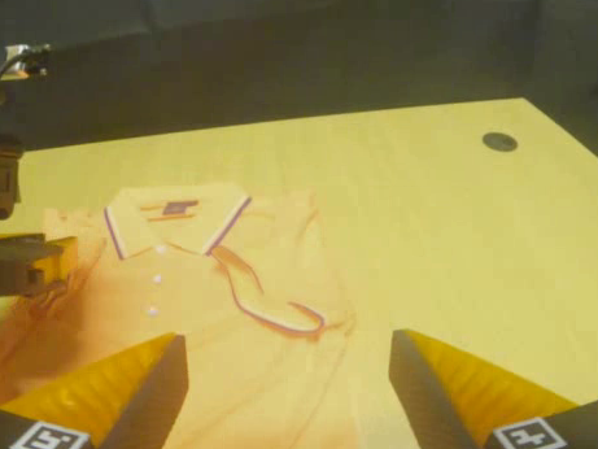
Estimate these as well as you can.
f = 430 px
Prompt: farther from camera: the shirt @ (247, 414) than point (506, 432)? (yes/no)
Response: Yes

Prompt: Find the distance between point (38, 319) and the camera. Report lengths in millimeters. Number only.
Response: 288

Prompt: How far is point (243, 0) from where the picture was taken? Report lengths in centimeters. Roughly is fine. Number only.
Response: 53

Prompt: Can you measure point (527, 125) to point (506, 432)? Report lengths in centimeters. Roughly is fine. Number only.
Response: 52

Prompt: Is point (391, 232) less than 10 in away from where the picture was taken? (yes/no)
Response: No

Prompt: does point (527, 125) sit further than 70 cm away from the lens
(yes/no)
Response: No

